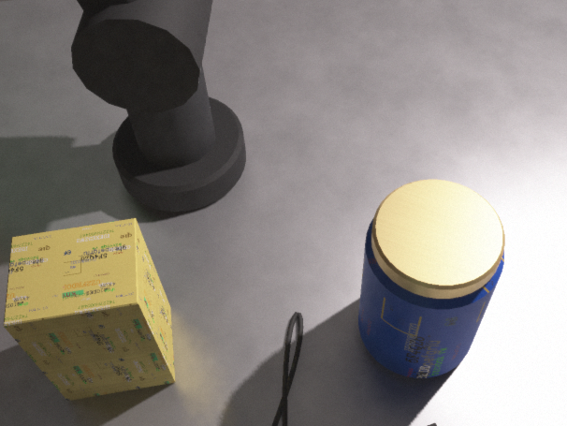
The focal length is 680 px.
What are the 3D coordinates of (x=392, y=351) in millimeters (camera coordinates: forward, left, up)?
(479, -76, -97)

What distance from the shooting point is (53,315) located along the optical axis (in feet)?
1.34

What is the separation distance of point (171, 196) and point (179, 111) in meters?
0.08

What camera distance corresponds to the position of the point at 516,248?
22.28 inches

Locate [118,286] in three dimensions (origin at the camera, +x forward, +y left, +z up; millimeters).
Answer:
(418, 100, -44)

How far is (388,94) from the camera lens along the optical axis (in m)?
0.67

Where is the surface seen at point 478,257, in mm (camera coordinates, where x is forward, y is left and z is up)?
(407, -117, -27)

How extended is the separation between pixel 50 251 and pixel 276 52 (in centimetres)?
36.7

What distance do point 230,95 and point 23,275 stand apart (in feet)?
1.05

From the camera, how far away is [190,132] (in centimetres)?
56.0

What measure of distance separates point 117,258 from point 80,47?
0.15 m

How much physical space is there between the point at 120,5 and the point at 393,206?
0.725 ft

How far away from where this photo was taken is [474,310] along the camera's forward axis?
16.74 inches

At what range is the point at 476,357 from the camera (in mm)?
514

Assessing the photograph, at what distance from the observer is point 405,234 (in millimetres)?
419

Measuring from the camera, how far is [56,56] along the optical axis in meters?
0.73

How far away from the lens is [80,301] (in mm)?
413
